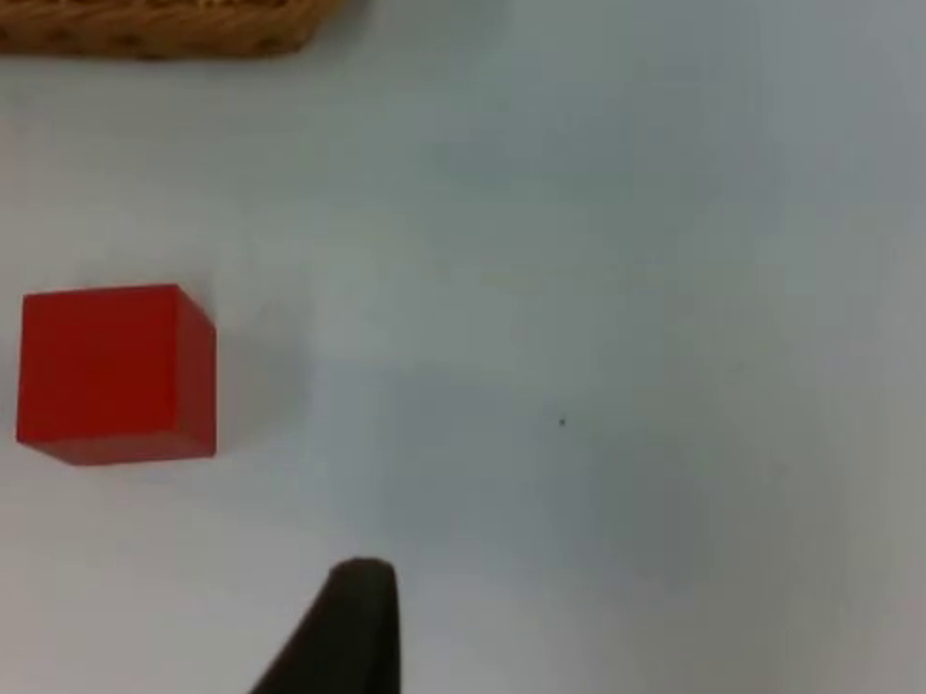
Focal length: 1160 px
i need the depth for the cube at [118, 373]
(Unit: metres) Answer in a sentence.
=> Seen from the camera, the cube at [118, 373] lies at a depth of 0.360 metres.
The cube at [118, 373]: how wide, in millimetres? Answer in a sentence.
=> To grasp the cube at [118, 373], the gripper must open about 64 millimetres.
